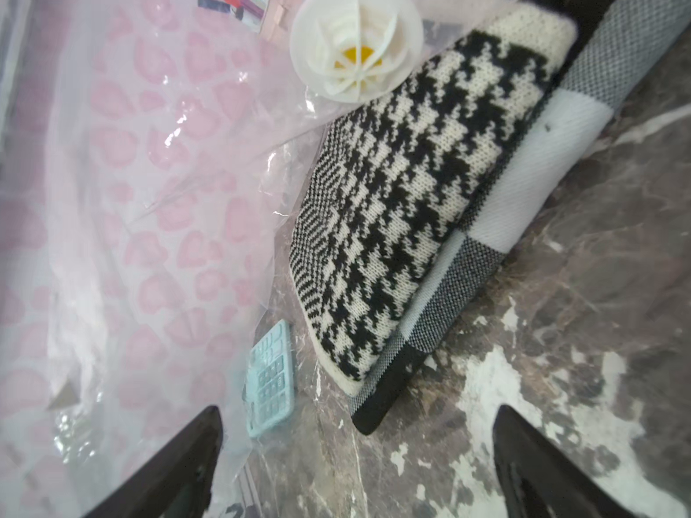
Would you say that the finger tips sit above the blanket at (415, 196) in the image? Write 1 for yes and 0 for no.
0.

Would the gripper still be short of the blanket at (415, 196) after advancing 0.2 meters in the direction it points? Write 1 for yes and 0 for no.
0

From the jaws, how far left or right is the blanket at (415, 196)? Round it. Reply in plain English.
For the fingers to line up with the blanket at (415, 196), the hand should shift 3 centimeters to the right.

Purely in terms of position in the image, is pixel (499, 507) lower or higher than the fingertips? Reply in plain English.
Pixel (499, 507) is lower in the image.

